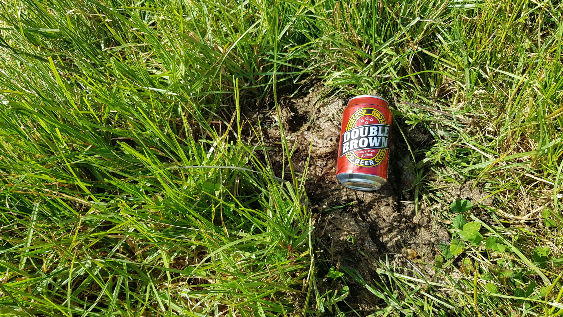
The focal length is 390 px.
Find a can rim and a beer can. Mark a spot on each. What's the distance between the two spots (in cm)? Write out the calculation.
Can rim: pixel (371, 96), depth ≈ 49.9 cm
Beer can: pixel (364, 144), depth ≈ 48.2 cm
Gap in the image plane ≈ 6.3 cm
Depth gap = 49.9 - 48.2 = 1.7 cm
Straight-line distance = √(gap in the image plane² + depth gap²) = √(6.3² + 1.7²) = 6.5 cm
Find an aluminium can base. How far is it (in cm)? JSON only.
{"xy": [361, 181], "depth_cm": 48.3}
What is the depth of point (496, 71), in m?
0.508
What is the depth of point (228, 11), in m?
0.540
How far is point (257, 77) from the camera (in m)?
0.557
